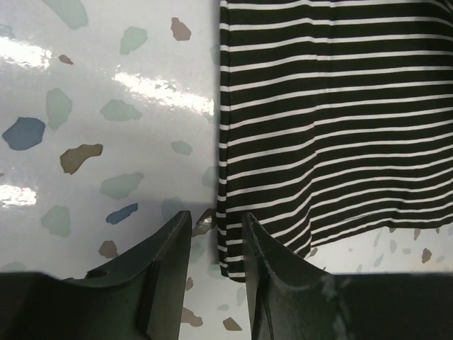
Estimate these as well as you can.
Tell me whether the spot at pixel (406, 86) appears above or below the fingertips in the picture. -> Above.
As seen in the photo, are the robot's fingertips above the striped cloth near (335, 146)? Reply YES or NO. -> NO.
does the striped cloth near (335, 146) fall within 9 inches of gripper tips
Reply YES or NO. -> YES.
